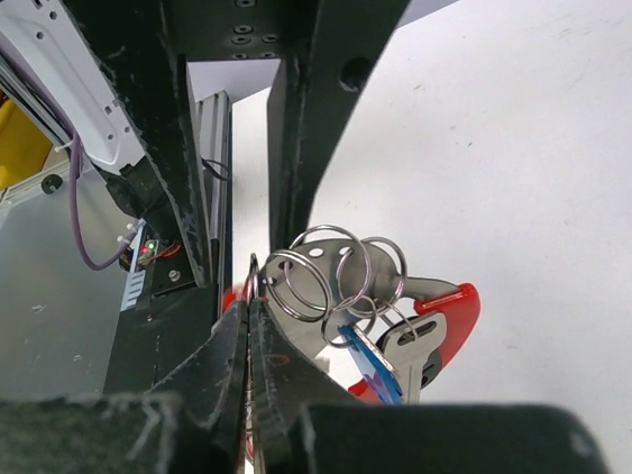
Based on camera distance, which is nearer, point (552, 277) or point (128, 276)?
point (552, 277)

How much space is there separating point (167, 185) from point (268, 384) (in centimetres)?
7.4

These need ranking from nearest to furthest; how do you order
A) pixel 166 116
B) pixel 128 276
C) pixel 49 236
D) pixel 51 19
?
pixel 166 116, pixel 51 19, pixel 128 276, pixel 49 236

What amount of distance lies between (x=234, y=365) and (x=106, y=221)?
667mm

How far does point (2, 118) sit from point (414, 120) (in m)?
2.815

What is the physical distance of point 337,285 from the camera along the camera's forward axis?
143 millimetres

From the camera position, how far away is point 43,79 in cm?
40.3

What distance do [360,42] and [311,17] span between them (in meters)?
0.012

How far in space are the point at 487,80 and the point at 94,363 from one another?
540 millimetres

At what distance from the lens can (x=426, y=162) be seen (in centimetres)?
52.2

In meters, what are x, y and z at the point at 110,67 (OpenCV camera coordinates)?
(-0.046, -0.038, 0.104)

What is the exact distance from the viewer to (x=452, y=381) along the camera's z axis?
36.4 cm

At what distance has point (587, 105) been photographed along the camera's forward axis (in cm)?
49.3

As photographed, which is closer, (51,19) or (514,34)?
(51,19)

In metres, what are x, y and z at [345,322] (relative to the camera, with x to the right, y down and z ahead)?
(0.008, 0.026, 0.148)

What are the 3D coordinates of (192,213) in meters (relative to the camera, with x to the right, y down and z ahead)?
(-0.037, -0.007, 0.141)

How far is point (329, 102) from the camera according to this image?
12.1 centimetres

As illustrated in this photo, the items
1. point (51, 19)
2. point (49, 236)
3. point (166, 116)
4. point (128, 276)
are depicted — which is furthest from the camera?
point (49, 236)

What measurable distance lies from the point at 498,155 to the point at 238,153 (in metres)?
0.336

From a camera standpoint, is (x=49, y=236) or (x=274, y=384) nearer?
(x=274, y=384)

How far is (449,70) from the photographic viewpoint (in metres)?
0.610

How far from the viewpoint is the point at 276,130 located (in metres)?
0.139

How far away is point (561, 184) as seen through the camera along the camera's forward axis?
0.444 meters
